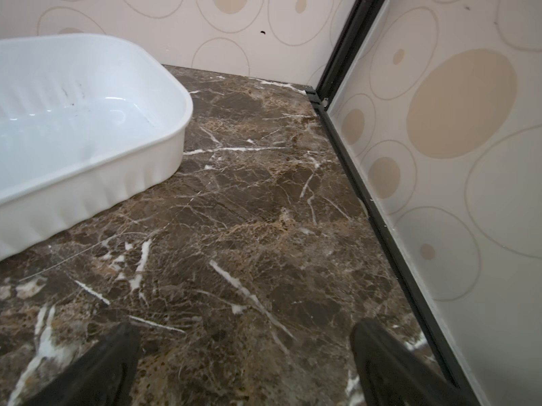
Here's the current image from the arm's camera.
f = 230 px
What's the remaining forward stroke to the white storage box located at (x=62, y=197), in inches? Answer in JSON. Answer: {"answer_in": 2.9}
